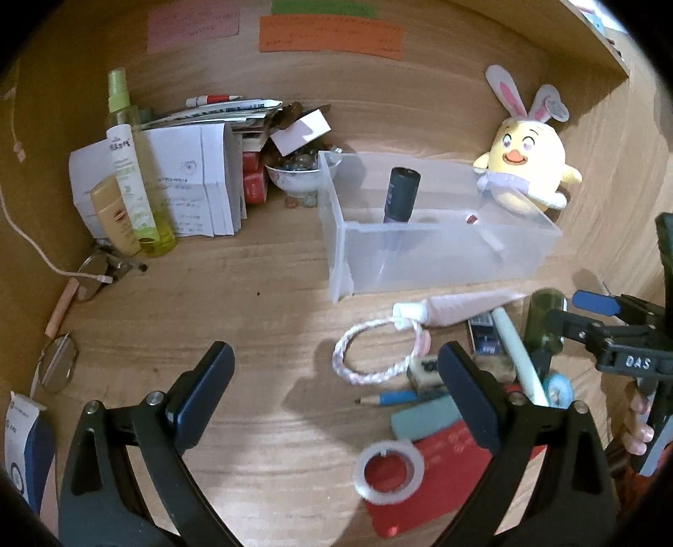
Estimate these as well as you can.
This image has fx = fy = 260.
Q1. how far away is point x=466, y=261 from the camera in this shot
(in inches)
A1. 8.5 inches

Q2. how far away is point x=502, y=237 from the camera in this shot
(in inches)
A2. 7.8 inches

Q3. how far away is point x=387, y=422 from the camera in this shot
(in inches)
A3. 5.8 inches

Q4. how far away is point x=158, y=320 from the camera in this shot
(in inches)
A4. 7.5 inches

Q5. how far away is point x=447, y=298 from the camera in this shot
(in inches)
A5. 8.5 inches

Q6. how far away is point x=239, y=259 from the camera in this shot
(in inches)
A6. 10.1 inches

